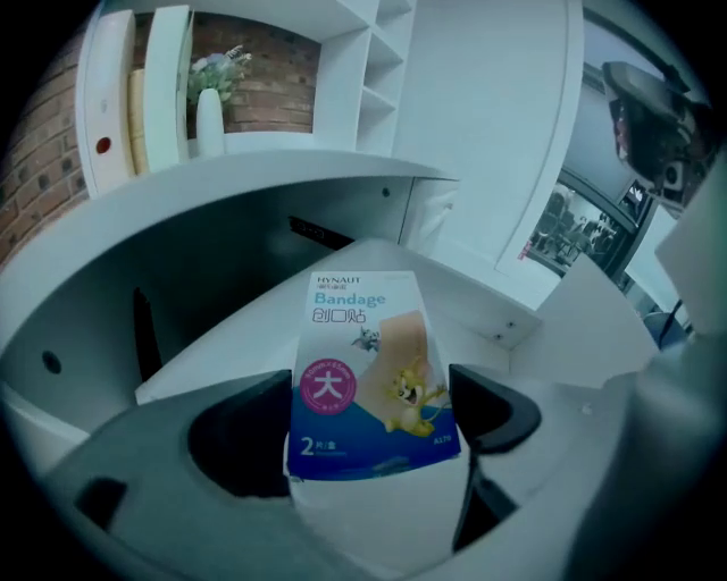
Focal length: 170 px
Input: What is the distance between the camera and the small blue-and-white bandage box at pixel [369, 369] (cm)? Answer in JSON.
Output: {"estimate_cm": 9.5}
